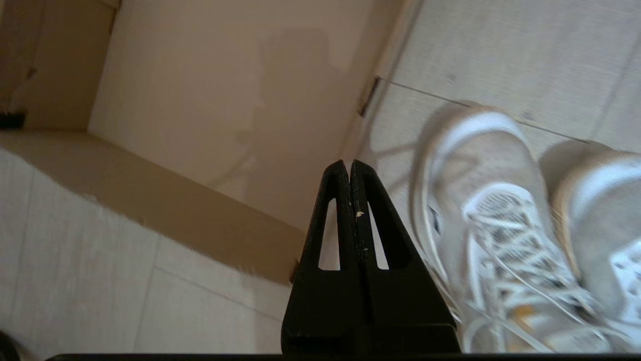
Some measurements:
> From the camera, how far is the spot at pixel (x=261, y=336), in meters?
Roughly 0.344 m from the viewpoint.
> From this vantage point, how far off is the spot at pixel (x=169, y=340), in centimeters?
37.7 cm from the camera.
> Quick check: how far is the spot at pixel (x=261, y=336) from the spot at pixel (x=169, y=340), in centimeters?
Roughly 12.2 cm.
